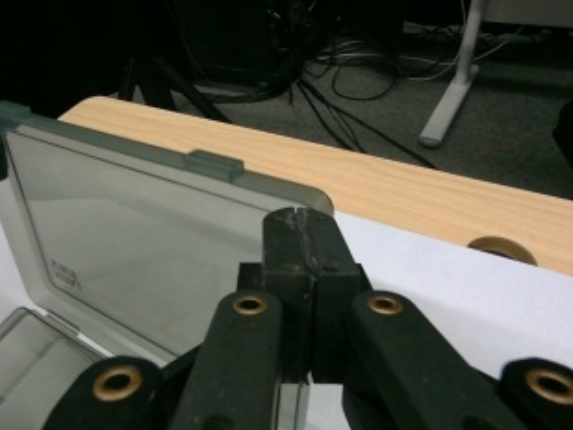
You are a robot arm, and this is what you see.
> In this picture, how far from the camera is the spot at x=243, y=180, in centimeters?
14.4 centimeters
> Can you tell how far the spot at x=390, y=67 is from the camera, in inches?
66.8 inches
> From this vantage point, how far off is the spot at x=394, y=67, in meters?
1.690 meters
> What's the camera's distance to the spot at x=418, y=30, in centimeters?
180.9 centimeters
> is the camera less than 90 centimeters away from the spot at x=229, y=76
nope
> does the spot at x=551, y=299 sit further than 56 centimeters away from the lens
nope
